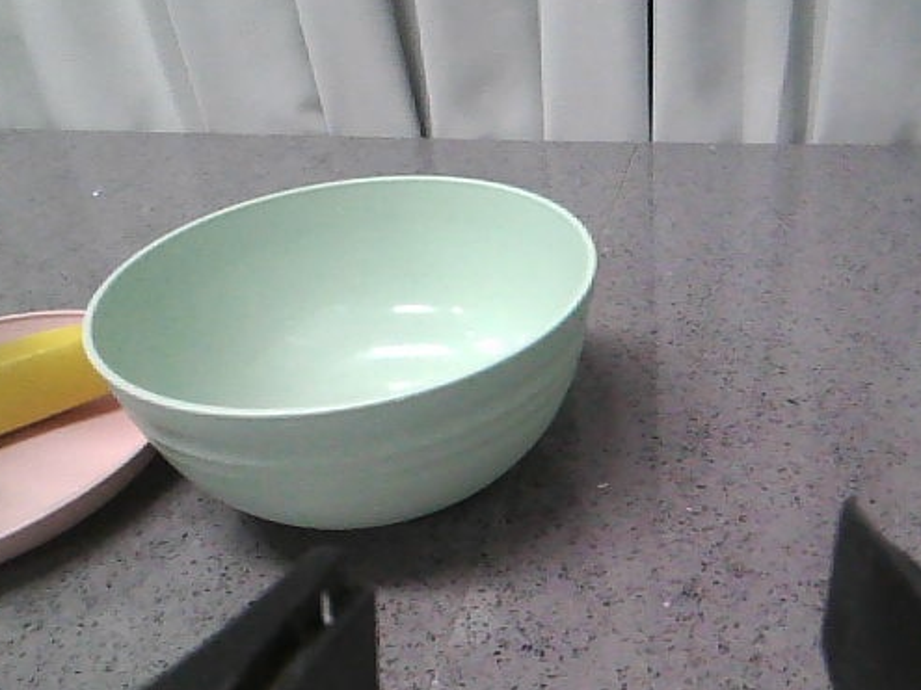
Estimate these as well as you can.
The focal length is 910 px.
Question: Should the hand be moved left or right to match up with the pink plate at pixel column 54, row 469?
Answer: For the pink plate at pixel column 54, row 469, it's left.

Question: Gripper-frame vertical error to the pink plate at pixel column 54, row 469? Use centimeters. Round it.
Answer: Go 13 cm down.

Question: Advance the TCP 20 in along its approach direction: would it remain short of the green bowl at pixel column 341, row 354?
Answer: No.

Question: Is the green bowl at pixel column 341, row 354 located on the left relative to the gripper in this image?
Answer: Yes.

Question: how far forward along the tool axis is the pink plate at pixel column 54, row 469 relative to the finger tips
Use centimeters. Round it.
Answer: Around 28 cm forward.

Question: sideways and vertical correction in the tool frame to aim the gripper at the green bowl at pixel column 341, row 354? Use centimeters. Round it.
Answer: You'd move 12 cm left and 9 cm down.

